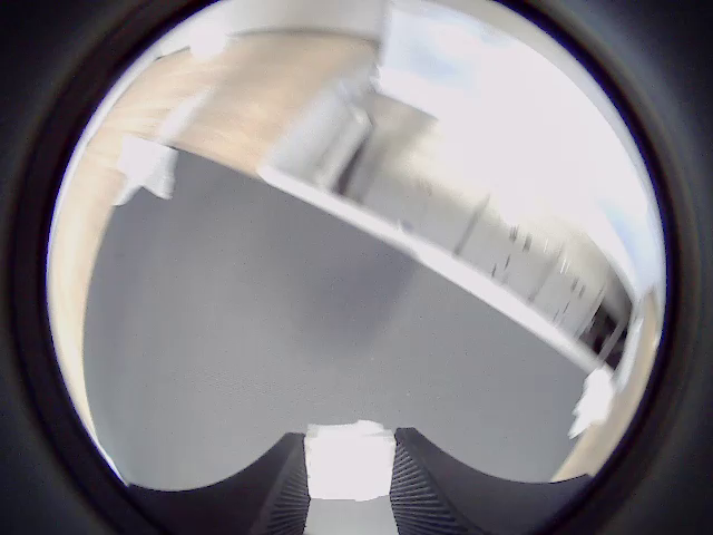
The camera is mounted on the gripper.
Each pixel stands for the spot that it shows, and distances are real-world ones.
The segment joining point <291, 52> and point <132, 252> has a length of 177 millimetres.
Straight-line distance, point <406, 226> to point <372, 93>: 124 millimetres.
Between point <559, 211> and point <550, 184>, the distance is 69 millimetres.
